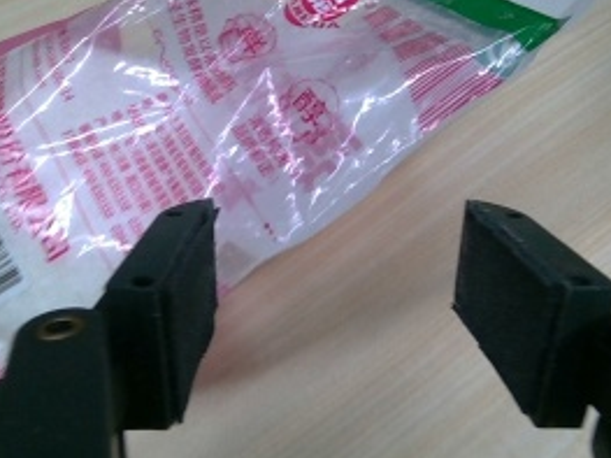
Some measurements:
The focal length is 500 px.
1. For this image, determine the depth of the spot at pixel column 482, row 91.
14.1 cm
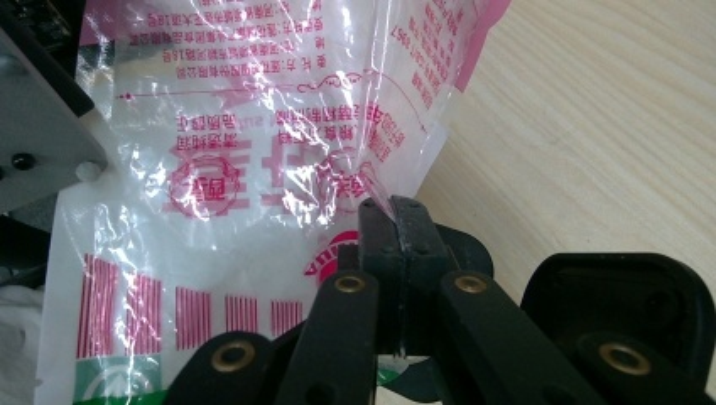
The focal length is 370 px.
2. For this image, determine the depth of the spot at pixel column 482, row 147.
24.8 cm
